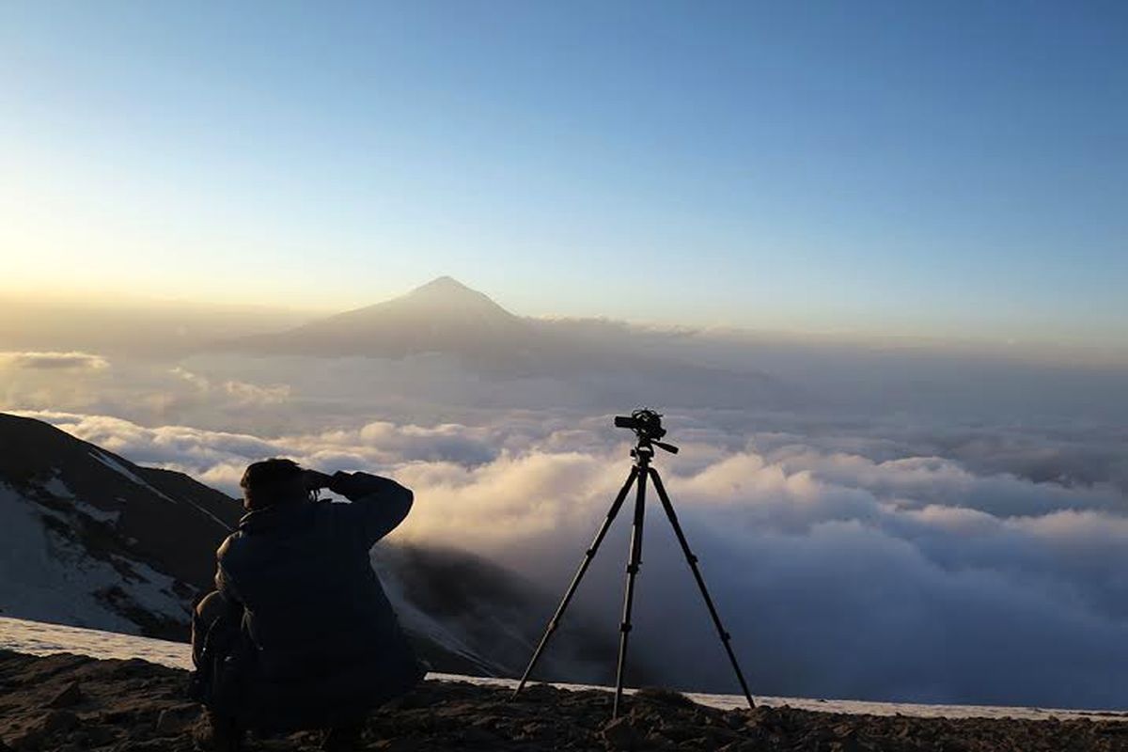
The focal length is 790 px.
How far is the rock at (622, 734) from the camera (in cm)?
559.8
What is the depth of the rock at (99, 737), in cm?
577.1
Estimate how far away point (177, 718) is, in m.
5.949
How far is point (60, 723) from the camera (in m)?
5.961
